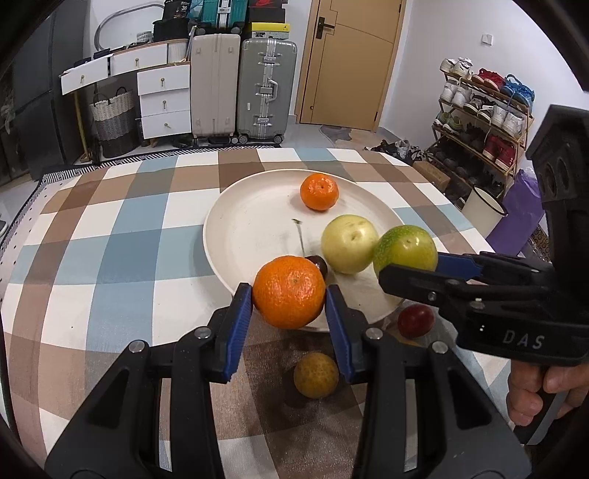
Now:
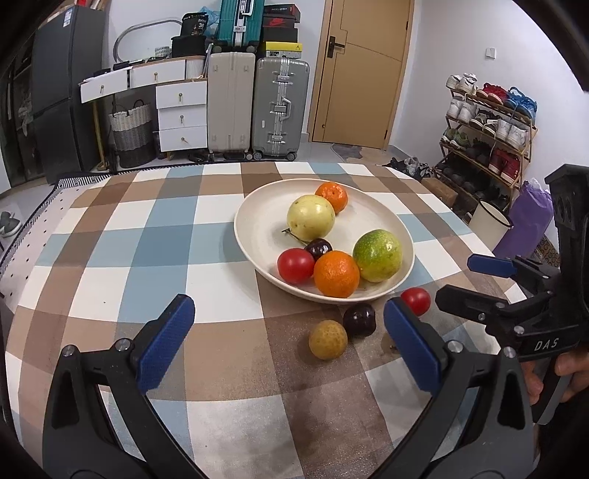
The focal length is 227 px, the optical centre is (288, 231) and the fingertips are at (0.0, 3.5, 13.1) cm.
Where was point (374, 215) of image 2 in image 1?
[367, 210]
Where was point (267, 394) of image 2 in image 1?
[247, 435]
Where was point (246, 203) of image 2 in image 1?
[220, 202]
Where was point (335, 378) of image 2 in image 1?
[325, 417]
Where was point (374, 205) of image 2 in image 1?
[368, 198]
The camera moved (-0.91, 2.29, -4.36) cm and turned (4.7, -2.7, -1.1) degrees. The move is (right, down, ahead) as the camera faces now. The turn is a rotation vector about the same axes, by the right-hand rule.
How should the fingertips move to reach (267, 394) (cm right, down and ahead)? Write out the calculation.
Match in image 1: (247, 435)
Lens distortion: too large to triangulate
Estimated depth ≈ 14.0 cm
Right of the camera ≈ -1.7 cm
Down from the camera ≈ 12.5 cm
From the fingertips = (right, down, depth) − fingertips = (-1.7, 12.5, 14.0) − (0.0, 3.5, 13.1) = (-1.7, 9.0, 0.9) cm
Between the fingers? no
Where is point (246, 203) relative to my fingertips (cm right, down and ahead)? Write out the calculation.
Match in image 1: (220, 202)
Lens distortion: small
Corrected for the turn = (220, 202) rotated by (-4.7, 2.7, 1.1) degrees = (232, 220)
Shift in y = 220 − 203 = 17 px
Pixels from centre = 220 − 231 = -11 px
Depth = (focal length × move down − pixels from centre × move ahead) / shift = (227 × 2.29 − (-11) × (-4.36)) / 17 = (519.83 − 47.96) / 17 = 471.87 / 17 = 27.8 cm
Right of the camera = (x − centre x) × depth / focal length = (246 − 288) × 27.8 / 227 = -5.1 cm
Down from the camera = (y − centre y) × depth / focal length = (203 − 231) × 27.8 / 227 = -3.4 cm
From the fingertips = (right, down, depth) − fingertips = (-5.1, -3.4, 27.8) − (0.0, 3.5, 13.1) = (-5.1, -6.9, 14.7) cm
Between the fingers? no
